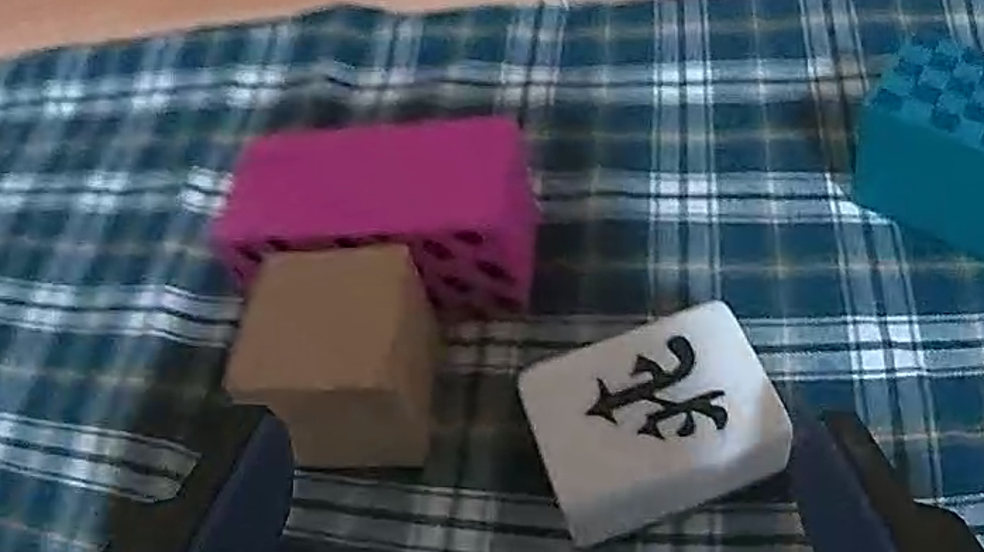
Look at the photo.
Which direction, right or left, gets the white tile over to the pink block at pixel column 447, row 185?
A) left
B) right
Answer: A)
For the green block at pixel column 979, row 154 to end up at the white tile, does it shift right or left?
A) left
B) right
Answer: A)
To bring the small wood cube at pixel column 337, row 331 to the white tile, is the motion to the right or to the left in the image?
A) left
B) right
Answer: B)
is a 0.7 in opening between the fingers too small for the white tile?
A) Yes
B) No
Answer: A)
